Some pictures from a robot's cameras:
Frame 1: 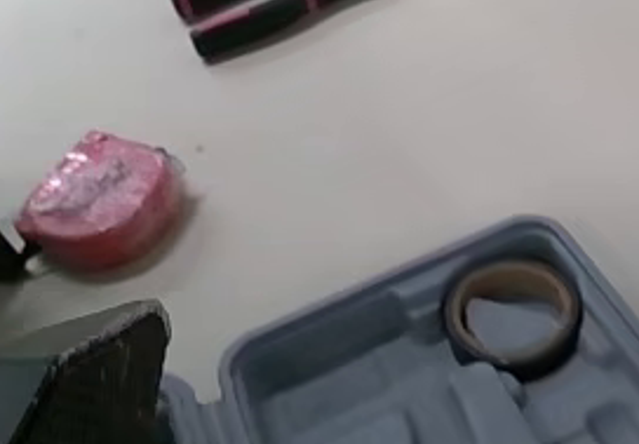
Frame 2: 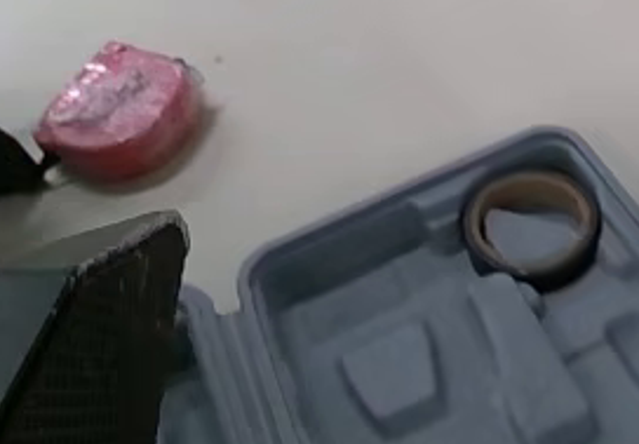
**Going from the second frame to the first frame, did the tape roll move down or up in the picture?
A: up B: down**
B

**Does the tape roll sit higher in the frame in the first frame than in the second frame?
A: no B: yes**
A

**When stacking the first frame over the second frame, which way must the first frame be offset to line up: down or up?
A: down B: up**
B

